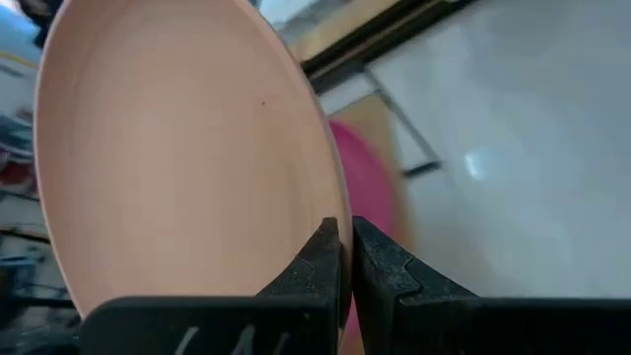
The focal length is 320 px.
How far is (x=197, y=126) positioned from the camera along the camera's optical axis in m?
0.151

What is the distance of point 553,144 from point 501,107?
0.062m

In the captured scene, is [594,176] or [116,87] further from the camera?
[594,176]

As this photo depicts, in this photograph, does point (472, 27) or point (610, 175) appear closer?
point (610, 175)

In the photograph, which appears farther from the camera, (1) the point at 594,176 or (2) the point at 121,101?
(1) the point at 594,176

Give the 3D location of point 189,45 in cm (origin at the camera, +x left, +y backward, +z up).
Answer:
(5.6, -13.7, 5.8)

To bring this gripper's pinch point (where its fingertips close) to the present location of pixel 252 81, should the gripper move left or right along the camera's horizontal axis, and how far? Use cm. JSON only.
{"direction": "left", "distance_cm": 3.6}

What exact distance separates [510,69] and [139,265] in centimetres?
37.6

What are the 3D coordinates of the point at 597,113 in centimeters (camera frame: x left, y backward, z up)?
(-24.2, -27.3, 5.8)

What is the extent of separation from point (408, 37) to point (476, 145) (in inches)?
7.40

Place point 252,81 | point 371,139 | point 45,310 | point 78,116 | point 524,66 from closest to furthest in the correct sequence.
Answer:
1. point 252,81
2. point 78,116
3. point 371,139
4. point 524,66
5. point 45,310

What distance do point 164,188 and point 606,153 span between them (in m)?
0.333

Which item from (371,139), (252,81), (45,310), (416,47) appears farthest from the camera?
(45,310)

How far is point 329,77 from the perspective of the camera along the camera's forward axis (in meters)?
0.480

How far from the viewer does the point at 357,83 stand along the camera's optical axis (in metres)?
0.460

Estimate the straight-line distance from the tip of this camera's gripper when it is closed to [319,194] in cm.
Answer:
1.8

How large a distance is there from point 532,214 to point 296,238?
0.248m

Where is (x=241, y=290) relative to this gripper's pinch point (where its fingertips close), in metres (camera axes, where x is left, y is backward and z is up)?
(0.046, -0.039, -0.032)

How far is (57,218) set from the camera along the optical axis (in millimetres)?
184

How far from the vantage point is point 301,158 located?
0.397 ft

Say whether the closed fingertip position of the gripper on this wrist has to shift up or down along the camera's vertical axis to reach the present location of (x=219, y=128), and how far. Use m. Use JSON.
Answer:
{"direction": "up", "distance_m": 0.043}

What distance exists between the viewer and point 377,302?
2.82 inches

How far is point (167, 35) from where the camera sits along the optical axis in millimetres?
141

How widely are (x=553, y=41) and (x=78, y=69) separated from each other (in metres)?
0.395

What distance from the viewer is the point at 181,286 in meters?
0.166

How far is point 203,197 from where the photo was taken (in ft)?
0.516

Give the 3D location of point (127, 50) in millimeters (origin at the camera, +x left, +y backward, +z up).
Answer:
(93, -155, 64)
